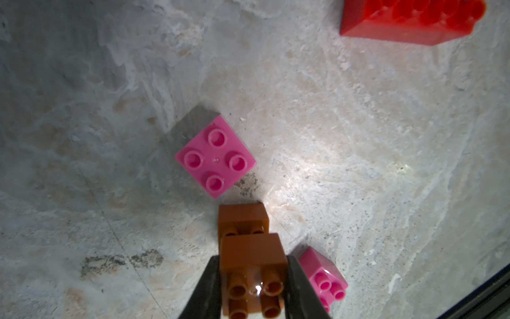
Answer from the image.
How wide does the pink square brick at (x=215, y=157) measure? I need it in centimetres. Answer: 3.1 cm
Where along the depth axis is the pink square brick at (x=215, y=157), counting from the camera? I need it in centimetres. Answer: 9.5 cm
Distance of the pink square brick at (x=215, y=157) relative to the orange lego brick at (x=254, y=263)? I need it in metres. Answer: 0.051 m
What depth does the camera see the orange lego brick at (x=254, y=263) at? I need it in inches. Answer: 3.1 in
